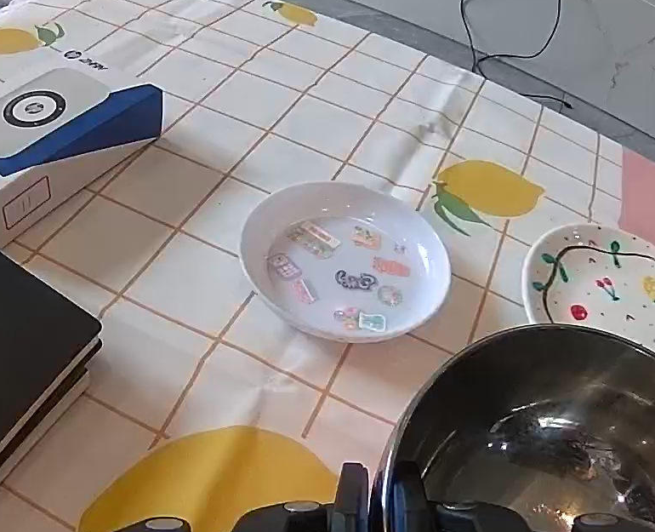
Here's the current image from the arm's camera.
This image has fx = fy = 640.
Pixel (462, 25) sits 1.41 m from the camera.
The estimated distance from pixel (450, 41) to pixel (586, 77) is 0.33 m.
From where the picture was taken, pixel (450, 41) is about 1.44 m away.
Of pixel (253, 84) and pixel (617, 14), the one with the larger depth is pixel (617, 14).
